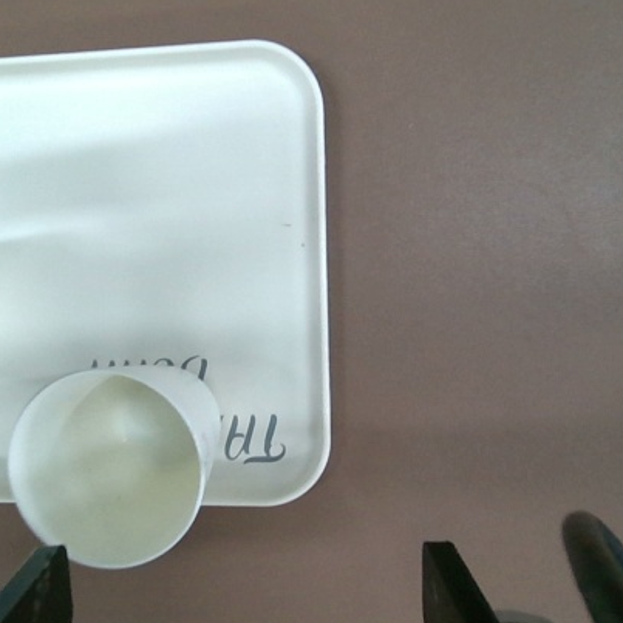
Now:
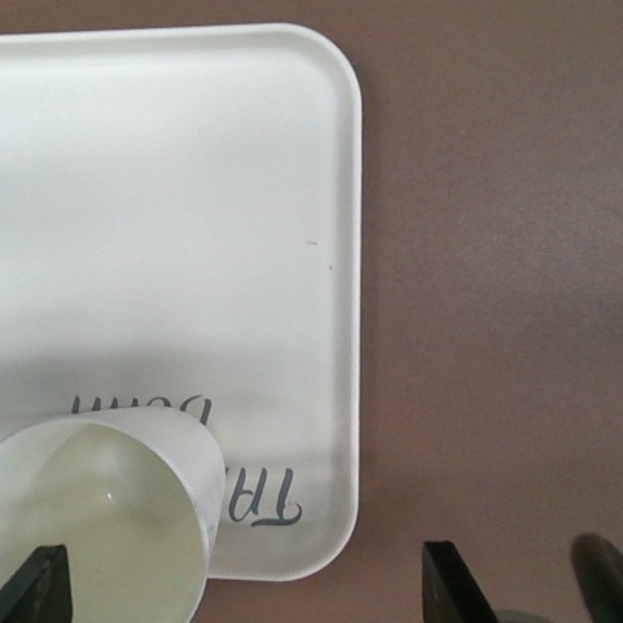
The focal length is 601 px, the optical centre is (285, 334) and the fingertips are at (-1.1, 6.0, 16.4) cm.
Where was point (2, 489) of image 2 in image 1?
[42, 432]
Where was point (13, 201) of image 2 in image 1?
[33, 197]
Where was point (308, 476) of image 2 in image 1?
[289, 422]
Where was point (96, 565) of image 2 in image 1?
[116, 494]
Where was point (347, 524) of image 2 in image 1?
[321, 460]
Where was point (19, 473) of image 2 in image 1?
[55, 419]
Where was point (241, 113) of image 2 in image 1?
[222, 117]
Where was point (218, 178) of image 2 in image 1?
[205, 173]
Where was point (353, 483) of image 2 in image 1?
[325, 426]
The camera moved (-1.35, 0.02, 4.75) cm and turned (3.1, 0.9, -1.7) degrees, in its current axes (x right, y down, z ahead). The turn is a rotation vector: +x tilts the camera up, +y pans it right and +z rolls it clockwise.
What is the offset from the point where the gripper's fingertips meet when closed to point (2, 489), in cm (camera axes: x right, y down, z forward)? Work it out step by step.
Same point in image 1: (42, 432)
Lens distortion: small
With the camera's turn undone = (42, 432) rotated by (-3.1, -0.9, 1.7) degrees = (25, 459)
Disparity in y = 459 - 489 = -30 px
Pixels from centre = 459 - 334 = 125 px
Depth = (focal length * move down - pixels from centre * move ahead) / disparity = (601 * 0.02 - 125 * 4.75) / (-30) = (12.02 - 593.75) / (-30) = -581.73 / (-30) = 19.4 cm
Right of the camera = (x - centre x) * depth / focal length = (2 - 285) * 19.4 / 601 = -9.1 cm
Down from the camera = (y - centre y) * depth / focal length = (489 - 334) * 19.4 / 601 = 5.0 cm
From the fingertips = (right, down, depth) - fingertips = (-9.1, 5.0, 19.4) - (-1.1, 6.0, 16.4) = (-8.0, -1.0, 3.0) cm
Between the fingers? no
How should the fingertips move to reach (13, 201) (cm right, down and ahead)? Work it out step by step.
Same point in image 1: (33, 197)
Lens distortion: small
With the camera's turn undone = (33, 197) rotated by (-3.1, -0.9, 1.7) degrees = (28, 223)
Disparity in y = 223 - 201 = 22 px
Pixels from centre = 223 - 334 = -111 px
Depth = (focal length * move down - pixels from centre * move ahead) / disparity = (601 * 0.02 - (-111) * 4.75) / 22 = (12.02 - (-527.25)) / 22 = 539.27 / 22 = 24.5 cm
Right of the camera = (x - centre x) * depth / focal length = (13 - 285) * 24.5 / 601 = -11.1 cm
Down from the camera = (y - centre y) * depth / focal length = (201 - 334) * 24.5 / 601 = -5.4 cm
From the fingertips = (right, down, depth) - fingertips = (-11.1, -5.4, 24.5) - (-1.1, 6.0, 16.4) = (-10.0, -11.4, 8.1) cm
Between the fingers? no
